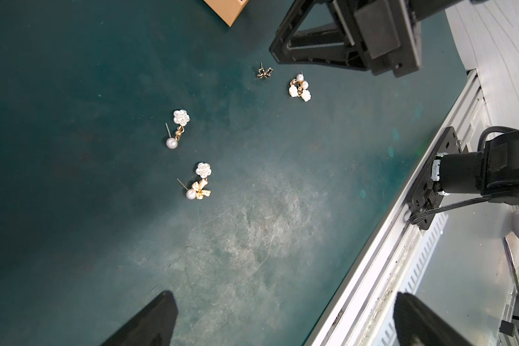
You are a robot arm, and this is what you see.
Does the end effector need a leftward or rightward shift to align with the earrings near x=180, y=117?
1) right
2) left
2
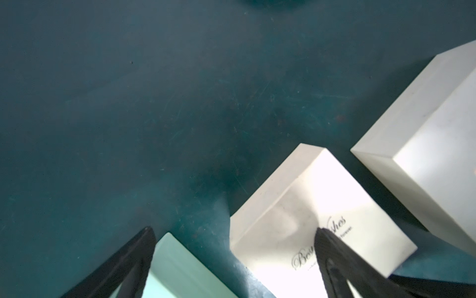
Does the end effector need a leftward or rightward shift to align with the mint box near x=178, y=268?
1) left
2) right
1
